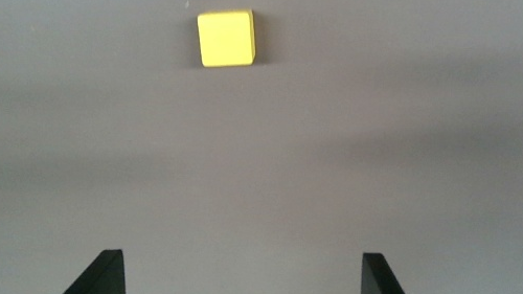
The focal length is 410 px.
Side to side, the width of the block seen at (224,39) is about 5.4 cm.
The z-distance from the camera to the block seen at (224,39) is 38.9 cm.
